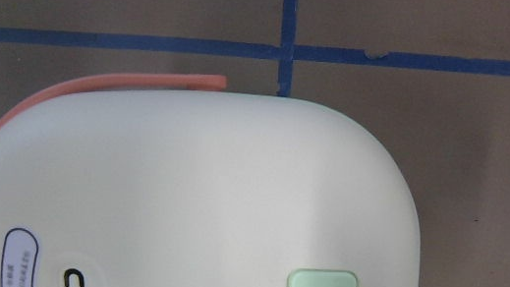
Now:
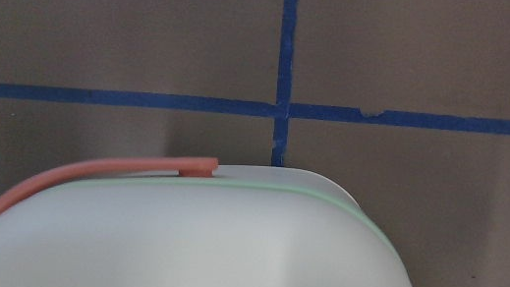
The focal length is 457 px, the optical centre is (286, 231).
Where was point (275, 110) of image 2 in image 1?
[279, 52]
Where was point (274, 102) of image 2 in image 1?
[278, 44]
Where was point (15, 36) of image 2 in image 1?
out of view
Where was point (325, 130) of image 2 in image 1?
[330, 72]
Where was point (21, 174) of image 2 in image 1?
hidden
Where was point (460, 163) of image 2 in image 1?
[464, 106]
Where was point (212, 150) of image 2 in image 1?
hidden
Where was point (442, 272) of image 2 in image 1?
[445, 217]
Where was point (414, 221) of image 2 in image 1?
[417, 165]
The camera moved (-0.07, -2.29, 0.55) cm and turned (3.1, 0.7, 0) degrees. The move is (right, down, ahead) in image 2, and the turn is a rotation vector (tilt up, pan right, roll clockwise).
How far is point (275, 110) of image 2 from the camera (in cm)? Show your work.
Match in image 1: (279, 52)
Lens distortion: small
Corrected for the turn = (279, 52) rotated by (-3.1, -0.7, 0) degrees = (274, 80)
Parallax in y = 80 - 110 = -30 px
Pixels from centre = 80 - 231 = -151 px
Depth = (focal length * move down - pixels from centre * move ahead) / parallax = (457 * (-2.29) - (-151) * 0.55) / (-30) = (-1046.53 - (-83.05)) / (-30) = -963.48 / (-30) = 32.1 cm
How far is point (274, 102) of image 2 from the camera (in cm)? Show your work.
Match in image 1: (278, 44)
Lens distortion: small
Corrected for the turn = (278, 44) rotated by (-3.1, -0.7, 0) degrees = (273, 72)
Parallax in y = 72 - 102 = -30 px
Pixels from centre = 72 - 231 = -159 px
Depth = (focal length * move down - pixels from centre * move ahead) / parallax = (457 * (-2.29) - (-159) * 0.55) / (-30) = (-1046.53 - (-87.45)) / (-30) = -959.08 / (-30) = 32.0 cm
